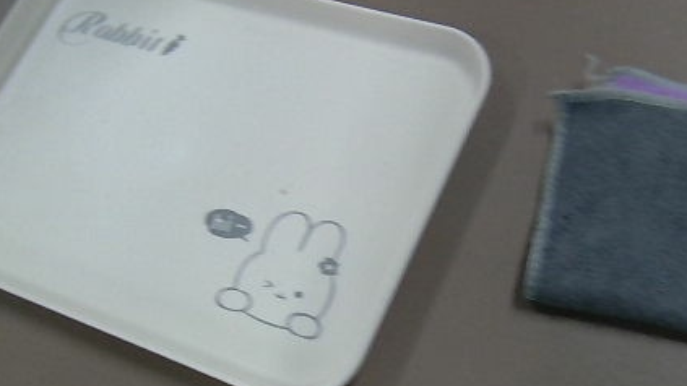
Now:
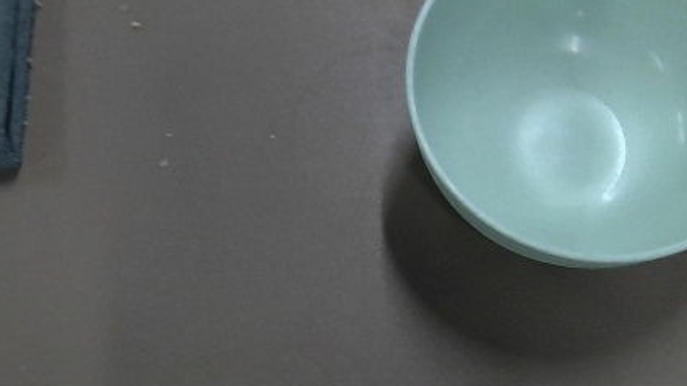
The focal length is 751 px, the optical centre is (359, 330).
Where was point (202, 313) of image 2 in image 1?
out of view
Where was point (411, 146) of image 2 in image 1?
out of view
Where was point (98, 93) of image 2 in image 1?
out of view
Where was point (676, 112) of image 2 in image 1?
out of view
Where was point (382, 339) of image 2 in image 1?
out of view
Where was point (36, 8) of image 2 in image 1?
out of view
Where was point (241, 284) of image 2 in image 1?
out of view
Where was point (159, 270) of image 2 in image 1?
out of view
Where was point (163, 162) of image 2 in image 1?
out of view
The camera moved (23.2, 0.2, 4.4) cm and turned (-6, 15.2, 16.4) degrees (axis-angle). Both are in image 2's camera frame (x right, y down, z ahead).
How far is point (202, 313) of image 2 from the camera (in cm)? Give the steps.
In image 1: out of view, so can't triangulate
Depth by eye: about 30.2 cm
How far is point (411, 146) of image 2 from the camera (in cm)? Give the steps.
In image 1: out of view, so can't triangulate
Depth by eye: about 31.5 cm
